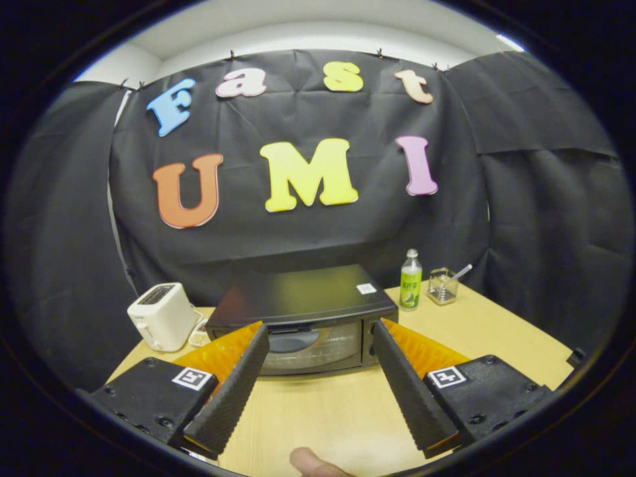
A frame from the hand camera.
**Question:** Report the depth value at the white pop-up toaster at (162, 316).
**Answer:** 42.5 cm

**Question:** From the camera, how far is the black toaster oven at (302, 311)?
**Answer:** 34.7 cm

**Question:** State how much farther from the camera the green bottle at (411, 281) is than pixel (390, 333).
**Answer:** 43.8 cm

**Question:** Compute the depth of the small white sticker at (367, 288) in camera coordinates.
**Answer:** 41.4 cm

